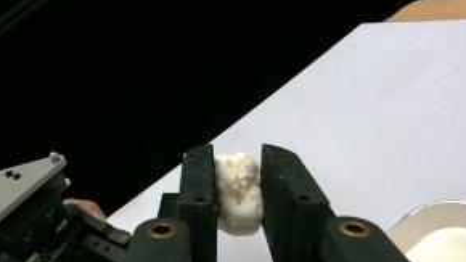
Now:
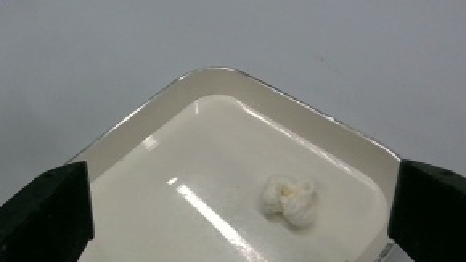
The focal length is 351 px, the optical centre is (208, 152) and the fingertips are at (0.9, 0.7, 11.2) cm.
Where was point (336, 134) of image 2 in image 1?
out of view
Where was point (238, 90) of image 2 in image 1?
out of view
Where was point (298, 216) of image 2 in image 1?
out of view
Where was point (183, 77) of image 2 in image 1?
[416, 212]
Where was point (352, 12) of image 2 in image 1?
out of view
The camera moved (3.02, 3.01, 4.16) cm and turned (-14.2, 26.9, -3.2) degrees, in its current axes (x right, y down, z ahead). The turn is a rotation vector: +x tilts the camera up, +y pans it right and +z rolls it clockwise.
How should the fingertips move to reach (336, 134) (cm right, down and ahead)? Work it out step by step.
Same point in image 1: out of view, so can't triangulate
Depth by eye ≈ 17.3 cm
Right of the camera = (x - centre x) * depth / focal length = (336 - 208) * 17.3 / 351 = 6.3 cm
Down from the camera = (y - centre y) * depth / focal length = (134 - 152) * 17.3 / 351 = -0.9 cm
From the fingertips = (right, down, depth) - fingertips = (6.3, -0.9, 17.3) - (0.9, 0.7, 11.2) = (5.4, -1.6, 6.1) cm
Between the fingers? no
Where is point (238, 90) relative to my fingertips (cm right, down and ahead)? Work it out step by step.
Same point in image 1: out of view, so can't triangulate
Depth by eye ≈ 21.6 cm
Right of the camera = (x - centre x) * depth / focal length = (238 - 208) * 21.6 / 351 = 1.8 cm
Down from the camera = (y - centre y) * depth / focal length = (90 - 152) * 21.6 / 351 = -3.8 cm
From the fingertips = (right, down, depth) - fingertips = (1.8, -3.8, 21.6) - (0.9, 0.7, 11.2) = (0.9, -4.5, 10.4) cm
Between the fingers? no
